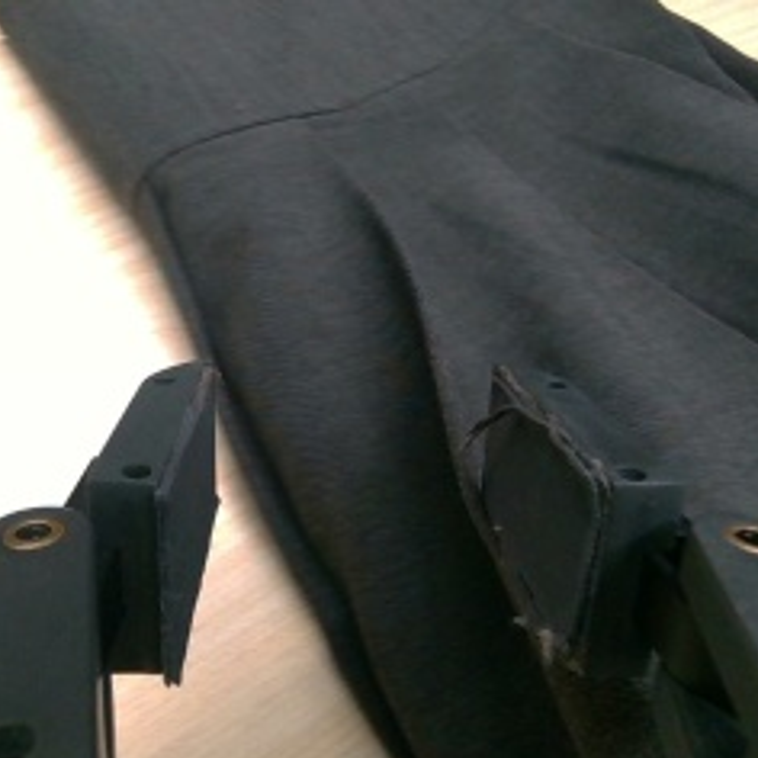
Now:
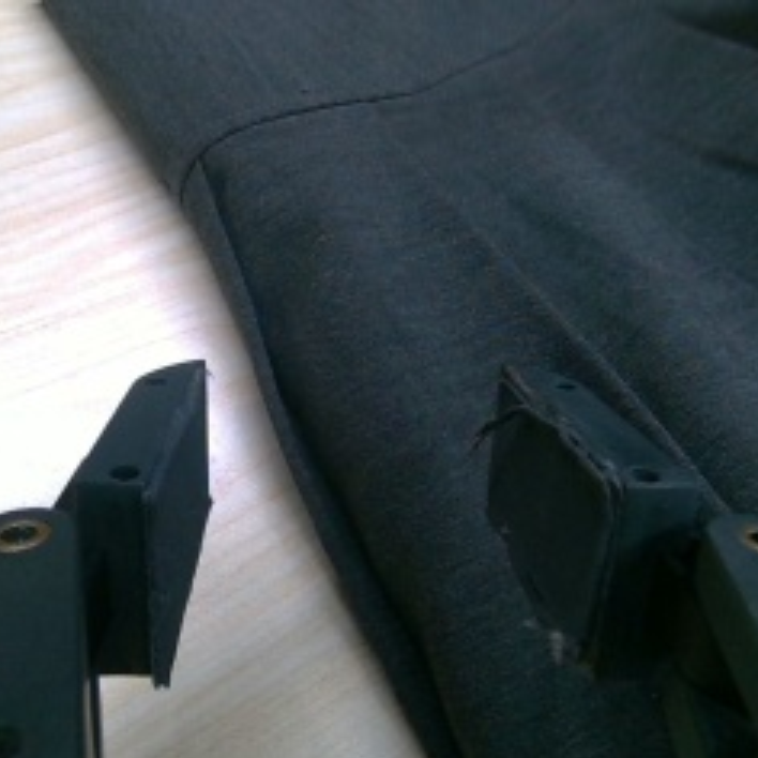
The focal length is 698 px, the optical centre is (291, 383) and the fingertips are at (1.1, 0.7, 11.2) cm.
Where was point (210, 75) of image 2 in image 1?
[154, 101]
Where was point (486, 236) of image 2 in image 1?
[406, 237]
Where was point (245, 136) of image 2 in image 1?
[185, 156]
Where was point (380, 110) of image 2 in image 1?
[310, 126]
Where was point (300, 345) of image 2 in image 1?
[238, 343]
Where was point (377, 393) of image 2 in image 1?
[301, 382]
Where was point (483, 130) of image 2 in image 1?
[404, 143]
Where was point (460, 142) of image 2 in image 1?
[384, 155]
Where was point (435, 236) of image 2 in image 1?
[355, 238]
